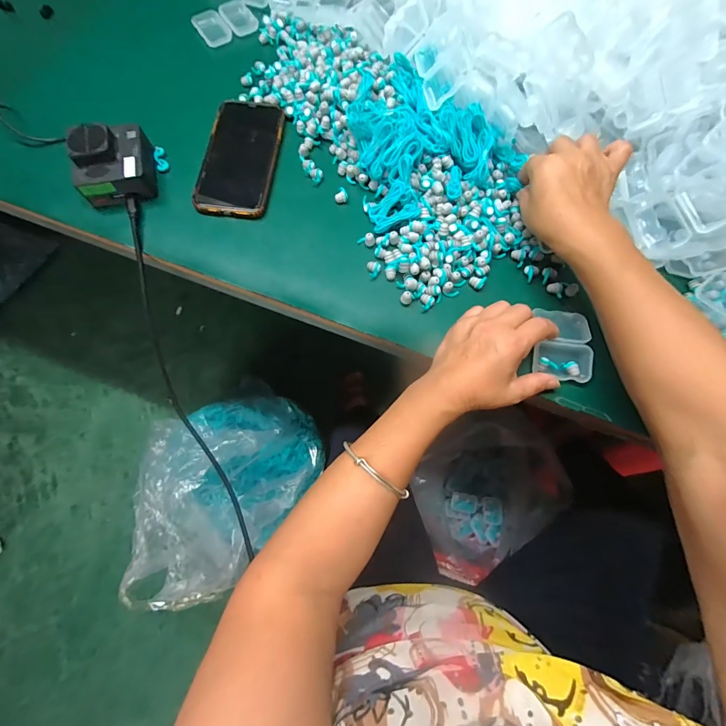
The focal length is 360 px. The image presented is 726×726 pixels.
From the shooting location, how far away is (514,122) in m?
0.37

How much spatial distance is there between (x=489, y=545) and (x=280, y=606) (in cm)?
63.3

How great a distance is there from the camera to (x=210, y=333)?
1.10 m

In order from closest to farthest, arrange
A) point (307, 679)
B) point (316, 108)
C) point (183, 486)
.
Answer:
1. point (307, 679)
2. point (316, 108)
3. point (183, 486)

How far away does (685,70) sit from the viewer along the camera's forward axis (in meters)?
0.38

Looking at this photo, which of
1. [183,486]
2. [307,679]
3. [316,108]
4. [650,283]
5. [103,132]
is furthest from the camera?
[183,486]

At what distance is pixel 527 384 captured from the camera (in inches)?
12.80

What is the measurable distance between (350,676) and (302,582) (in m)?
0.09

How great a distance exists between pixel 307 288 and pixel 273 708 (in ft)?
1.05

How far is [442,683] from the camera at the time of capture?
8.80 inches

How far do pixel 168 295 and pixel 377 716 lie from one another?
1.13 meters

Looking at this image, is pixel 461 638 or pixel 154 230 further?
pixel 154 230

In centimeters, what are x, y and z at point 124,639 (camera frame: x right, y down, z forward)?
(-59.8, 69.2, 90.0)

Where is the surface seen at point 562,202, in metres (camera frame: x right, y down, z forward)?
(0.181, -0.145, 0.326)

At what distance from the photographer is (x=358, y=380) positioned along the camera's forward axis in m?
1.05

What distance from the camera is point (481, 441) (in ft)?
2.09

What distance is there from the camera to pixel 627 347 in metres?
0.29

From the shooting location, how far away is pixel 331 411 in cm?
103.7

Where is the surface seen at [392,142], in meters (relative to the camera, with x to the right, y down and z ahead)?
(0.031, -0.234, 0.382)

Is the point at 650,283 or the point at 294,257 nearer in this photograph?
the point at 650,283

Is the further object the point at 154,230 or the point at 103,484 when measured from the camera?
the point at 103,484

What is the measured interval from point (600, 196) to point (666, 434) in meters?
0.21

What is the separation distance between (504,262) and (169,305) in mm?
1017
